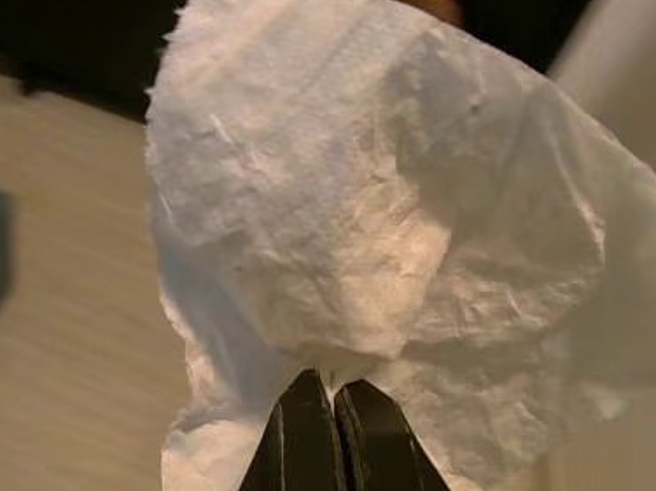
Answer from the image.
- Say the depth of the crumpled white tissue located at (408,242).
1. 10.8 centimeters
2. 22.3 centimeters
3. 2.5 centimeters
4. 5.2 centimeters
- 1.
- In the actual world, the surface at (572,226) is how far from the surface at (606,140)?
- 1.2 centimeters.
- What is the direct line distance between the surface at (445,355) and the surface at (403,154)?
1. 7.1 centimeters
2. 1.5 centimeters
3. 15.4 centimeters
4. 3.2 centimeters
- 4.
- Tell me how far into the scene the surface at (572,226) sits, measured from the camera.
1. 9.9 centimeters
2. 3.9 centimeters
3. 2.5 centimeters
4. 6.2 centimeters
- 1.
- For this image, determine the depth of the surface at (417,472).
1. 3.8 centimeters
2. 8.1 centimeters
3. 1.8 centimeters
4. 17.3 centimeters
- 2.
